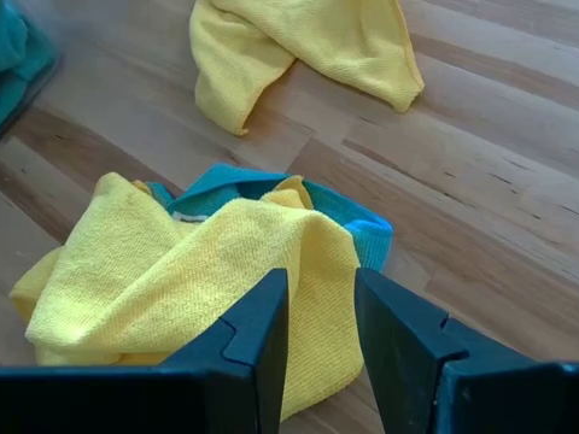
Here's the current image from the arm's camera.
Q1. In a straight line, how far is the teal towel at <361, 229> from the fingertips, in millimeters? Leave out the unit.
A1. 122

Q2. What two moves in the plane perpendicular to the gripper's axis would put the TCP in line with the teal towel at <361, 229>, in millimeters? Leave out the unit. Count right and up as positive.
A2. (30, -30)

